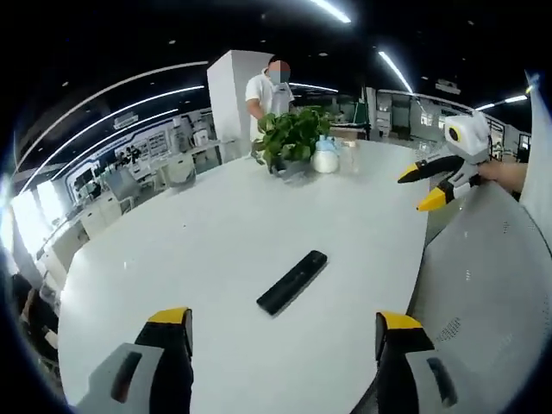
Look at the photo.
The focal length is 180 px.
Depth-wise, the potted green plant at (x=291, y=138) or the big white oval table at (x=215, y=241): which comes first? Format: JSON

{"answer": "big white oval table"}

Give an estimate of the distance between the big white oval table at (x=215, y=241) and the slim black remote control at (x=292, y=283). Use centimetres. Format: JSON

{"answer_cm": 23.9}

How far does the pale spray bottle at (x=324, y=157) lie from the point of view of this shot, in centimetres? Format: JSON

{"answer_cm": 68.7}

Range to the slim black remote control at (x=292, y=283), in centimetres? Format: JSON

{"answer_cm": 29.3}

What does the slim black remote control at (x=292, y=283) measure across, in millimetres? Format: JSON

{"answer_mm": 43}

